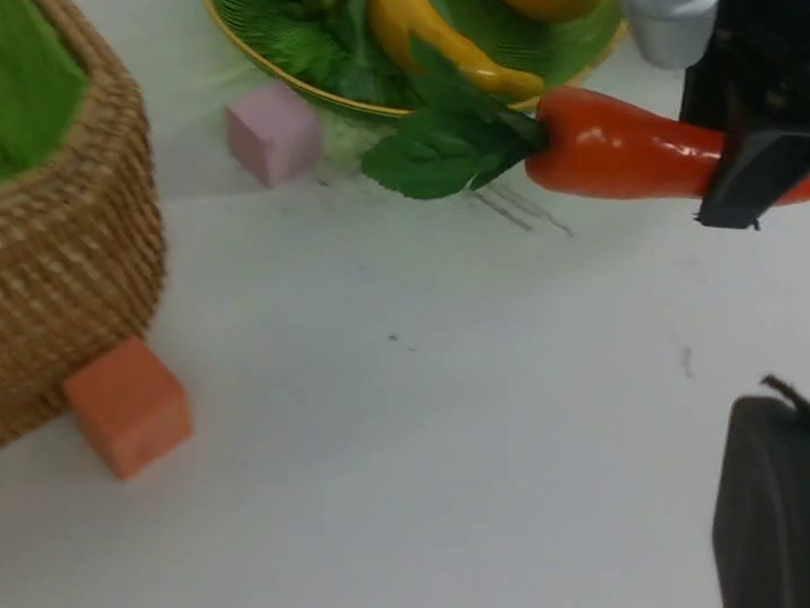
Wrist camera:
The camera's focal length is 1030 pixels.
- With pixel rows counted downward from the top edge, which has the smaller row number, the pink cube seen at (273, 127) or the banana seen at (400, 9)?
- The banana
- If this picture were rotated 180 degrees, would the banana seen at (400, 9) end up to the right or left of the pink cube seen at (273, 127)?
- Left
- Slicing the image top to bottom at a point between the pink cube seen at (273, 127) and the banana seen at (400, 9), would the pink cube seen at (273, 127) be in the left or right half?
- Left
